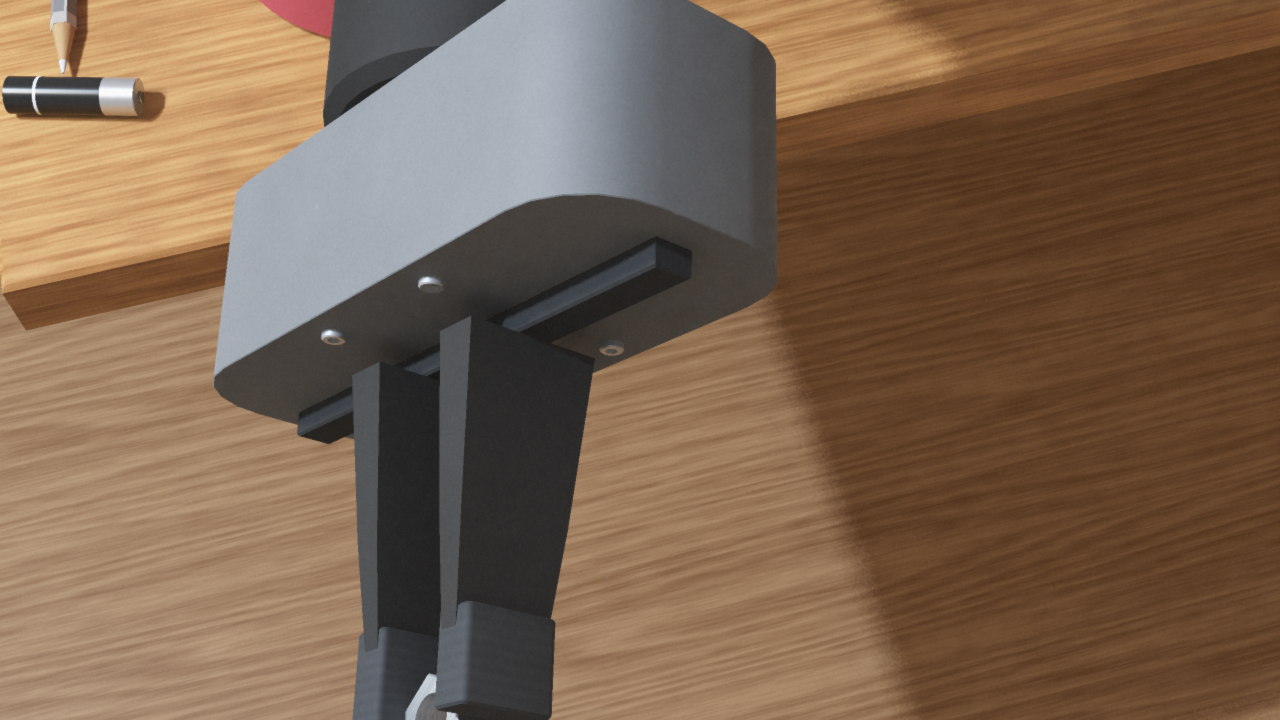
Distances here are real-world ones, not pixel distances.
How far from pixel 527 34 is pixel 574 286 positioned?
0.151 ft

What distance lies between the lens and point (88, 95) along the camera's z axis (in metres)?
0.66

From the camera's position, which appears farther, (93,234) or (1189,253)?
(1189,253)

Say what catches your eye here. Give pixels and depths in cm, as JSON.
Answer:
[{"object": "battery", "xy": [73, 95], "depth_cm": 66.1}]

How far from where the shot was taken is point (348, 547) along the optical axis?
4.983 feet

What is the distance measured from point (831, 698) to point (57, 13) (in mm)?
939

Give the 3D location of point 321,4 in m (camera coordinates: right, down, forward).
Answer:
(-0.120, -0.134, 0.667)

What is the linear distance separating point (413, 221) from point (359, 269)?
0.02 meters

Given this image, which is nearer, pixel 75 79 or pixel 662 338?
pixel 662 338

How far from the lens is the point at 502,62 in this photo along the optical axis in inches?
12.41

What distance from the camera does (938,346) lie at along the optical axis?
1.60 m

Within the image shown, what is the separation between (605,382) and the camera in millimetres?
1592

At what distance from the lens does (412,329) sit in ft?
1.15

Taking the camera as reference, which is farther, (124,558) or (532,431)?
(124,558)

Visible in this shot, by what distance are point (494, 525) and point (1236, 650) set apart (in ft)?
4.13

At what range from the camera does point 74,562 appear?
1519 mm

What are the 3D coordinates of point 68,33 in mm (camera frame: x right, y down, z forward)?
(-220, -126, 683)

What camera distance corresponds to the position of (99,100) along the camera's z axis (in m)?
0.66
